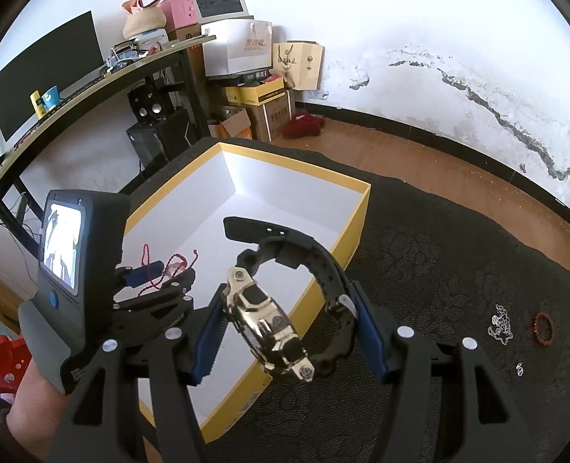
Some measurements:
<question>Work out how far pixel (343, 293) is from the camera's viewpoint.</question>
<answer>103 mm.</answer>
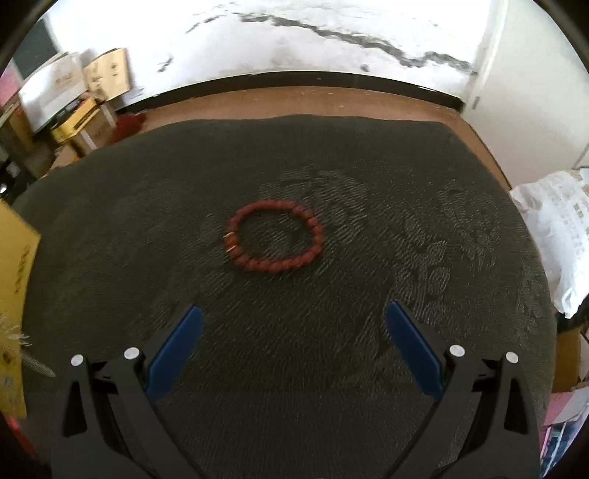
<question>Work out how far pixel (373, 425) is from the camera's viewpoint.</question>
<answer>101 mm.</answer>
